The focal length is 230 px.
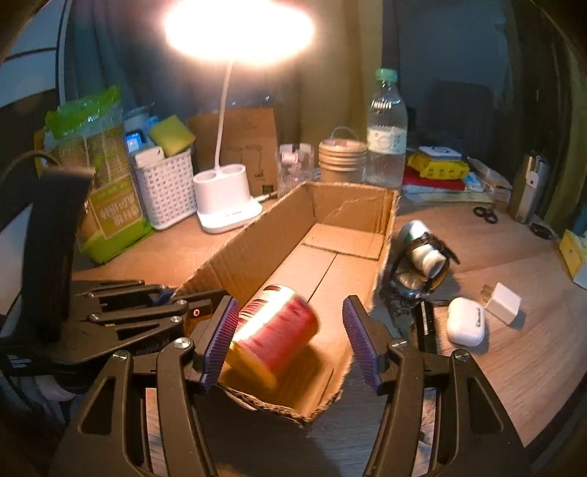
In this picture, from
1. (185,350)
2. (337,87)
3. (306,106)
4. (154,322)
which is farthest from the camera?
(306,106)

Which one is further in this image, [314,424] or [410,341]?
[410,341]

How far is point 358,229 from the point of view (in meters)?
0.305

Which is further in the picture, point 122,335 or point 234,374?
point 234,374

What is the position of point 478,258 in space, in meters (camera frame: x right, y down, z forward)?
(0.276, 0.026, 0.246)

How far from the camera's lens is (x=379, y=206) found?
0.274 metres

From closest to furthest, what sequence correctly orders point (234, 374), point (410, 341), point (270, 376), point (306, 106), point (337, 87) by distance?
point (270, 376), point (234, 374), point (410, 341), point (337, 87), point (306, 106)

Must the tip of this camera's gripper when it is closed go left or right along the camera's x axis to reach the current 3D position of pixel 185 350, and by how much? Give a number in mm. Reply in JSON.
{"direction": "left", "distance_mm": 39}

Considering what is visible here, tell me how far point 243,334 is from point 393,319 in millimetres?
148

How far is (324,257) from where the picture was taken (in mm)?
273

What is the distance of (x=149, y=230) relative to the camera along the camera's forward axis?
1.117ft

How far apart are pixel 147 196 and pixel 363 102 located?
1.489 feet

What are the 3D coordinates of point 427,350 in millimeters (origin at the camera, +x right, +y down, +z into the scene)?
(114, 91, 147)

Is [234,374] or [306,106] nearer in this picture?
[234,374]

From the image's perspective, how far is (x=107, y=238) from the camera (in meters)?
0.268

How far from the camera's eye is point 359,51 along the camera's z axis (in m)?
0.321

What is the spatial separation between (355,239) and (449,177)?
0.996 ft

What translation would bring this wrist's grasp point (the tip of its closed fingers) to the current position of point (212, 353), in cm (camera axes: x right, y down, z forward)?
(-3.0, 0.6, -5.6)

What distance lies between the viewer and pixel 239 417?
0.429 feet

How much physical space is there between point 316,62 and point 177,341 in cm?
50.5

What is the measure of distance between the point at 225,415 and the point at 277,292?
111 millimetres

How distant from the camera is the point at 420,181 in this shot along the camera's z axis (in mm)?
399

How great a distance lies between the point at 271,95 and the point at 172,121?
8.36 inches

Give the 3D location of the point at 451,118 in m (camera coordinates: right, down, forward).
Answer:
(0.497, -0.376, 0.490)

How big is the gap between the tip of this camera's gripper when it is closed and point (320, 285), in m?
0.113

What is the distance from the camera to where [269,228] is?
24.1 cm

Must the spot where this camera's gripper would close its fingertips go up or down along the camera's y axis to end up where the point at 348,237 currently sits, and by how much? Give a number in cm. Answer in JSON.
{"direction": "up", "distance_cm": 4.0}
